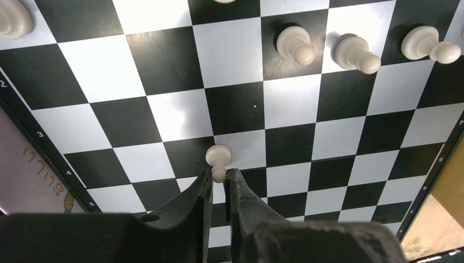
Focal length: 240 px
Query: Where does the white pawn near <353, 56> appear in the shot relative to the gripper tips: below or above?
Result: The white pawn near <353, 56> appears above the gripper tips in the shot.
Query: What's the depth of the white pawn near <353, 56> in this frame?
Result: That's 0.11 m.
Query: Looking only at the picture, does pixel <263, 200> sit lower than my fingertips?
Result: Yes.
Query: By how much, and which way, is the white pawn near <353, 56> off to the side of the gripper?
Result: 0.06 m right, approximately.
